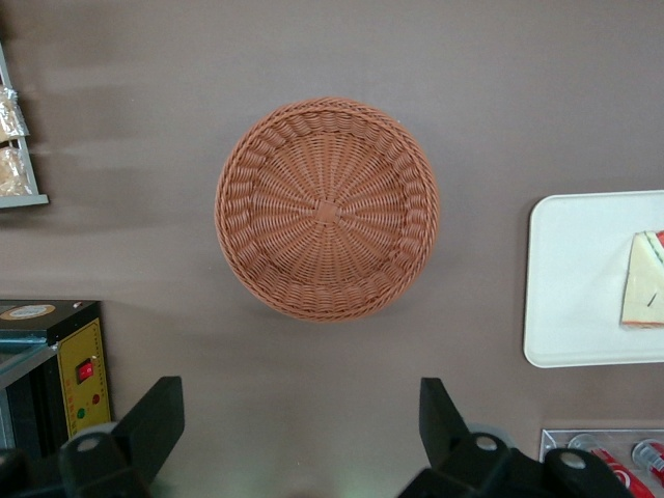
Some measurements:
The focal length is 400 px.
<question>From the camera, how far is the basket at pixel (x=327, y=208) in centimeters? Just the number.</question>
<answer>56.8</answer>
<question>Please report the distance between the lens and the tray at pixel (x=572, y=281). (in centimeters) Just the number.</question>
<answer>60.1</answer>
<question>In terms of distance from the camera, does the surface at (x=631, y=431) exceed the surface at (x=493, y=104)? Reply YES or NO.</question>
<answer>YES</answer>
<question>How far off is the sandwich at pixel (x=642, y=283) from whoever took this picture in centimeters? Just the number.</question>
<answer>59.8</answer>
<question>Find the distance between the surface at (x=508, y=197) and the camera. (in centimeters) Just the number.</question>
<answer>57.9</answer>
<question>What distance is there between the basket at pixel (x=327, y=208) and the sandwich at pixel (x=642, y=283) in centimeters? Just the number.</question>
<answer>48.5</answer>
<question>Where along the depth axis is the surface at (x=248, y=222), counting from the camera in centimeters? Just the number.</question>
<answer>56.9</answer>
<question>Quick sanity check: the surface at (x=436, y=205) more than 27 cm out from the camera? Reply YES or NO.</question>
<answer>YES</answer>
